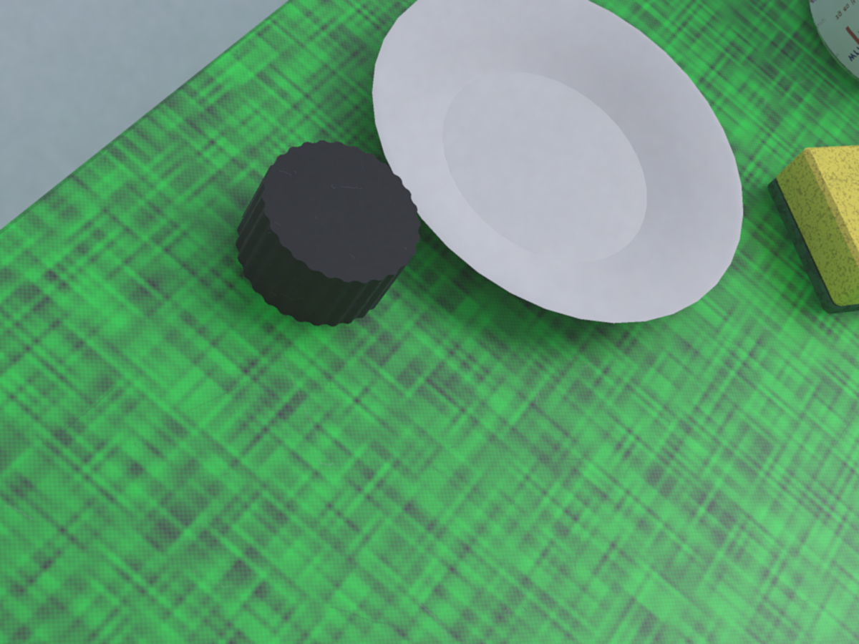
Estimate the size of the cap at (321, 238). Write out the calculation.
True size: about 6.4 cm
Edges: (275, 307), (376, 159)
Size in pixels = sqrt((376 - 275)^2 + (307 - 159)^2) = 179 px
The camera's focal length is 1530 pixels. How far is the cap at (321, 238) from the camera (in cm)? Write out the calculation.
Distance = focal length * true size / size in pixels = 1530 * 6.4 / 179 = 54.7 cm
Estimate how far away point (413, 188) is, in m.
0.562
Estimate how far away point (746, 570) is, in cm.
56.1
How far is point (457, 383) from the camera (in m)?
0.551
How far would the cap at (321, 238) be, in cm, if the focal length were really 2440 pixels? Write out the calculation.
Distance = focal length * true size / size in pixels = 2440 * 6.4 / 179 = 87.2 cm
